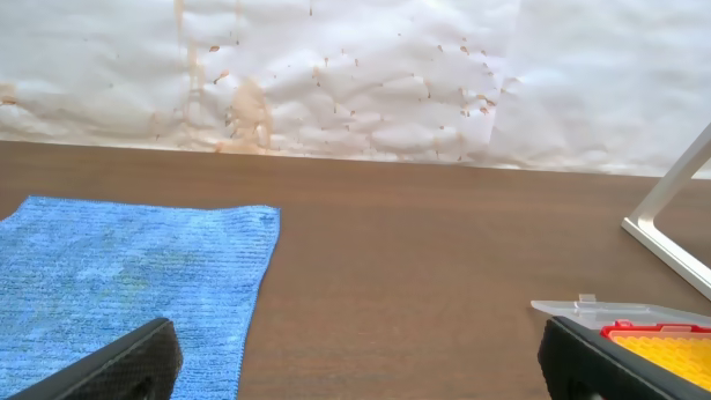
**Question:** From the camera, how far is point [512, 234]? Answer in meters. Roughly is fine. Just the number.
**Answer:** 0.47

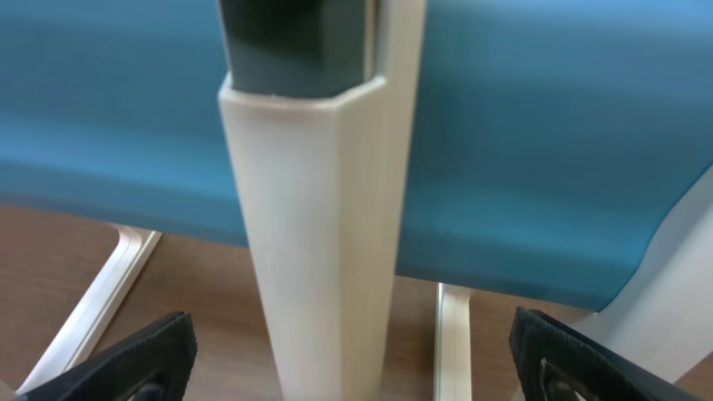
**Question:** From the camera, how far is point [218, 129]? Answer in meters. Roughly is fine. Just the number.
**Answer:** 0.09

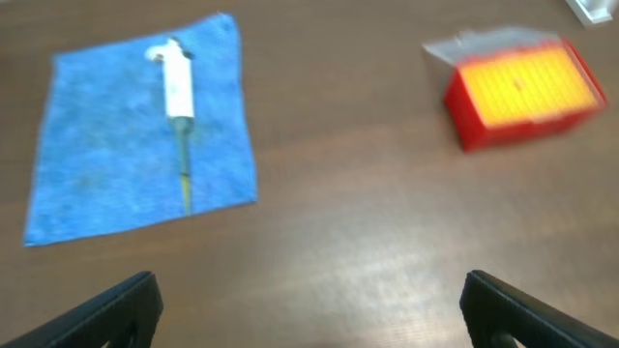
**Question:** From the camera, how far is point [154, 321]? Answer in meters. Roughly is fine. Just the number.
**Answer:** 0.10

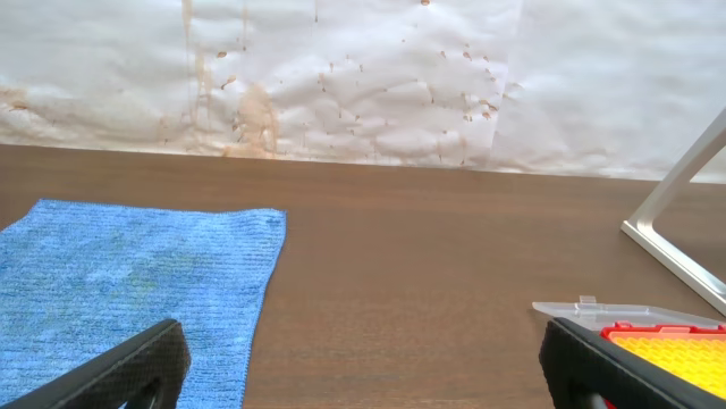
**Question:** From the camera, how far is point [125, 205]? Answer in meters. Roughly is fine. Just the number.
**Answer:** 0.46

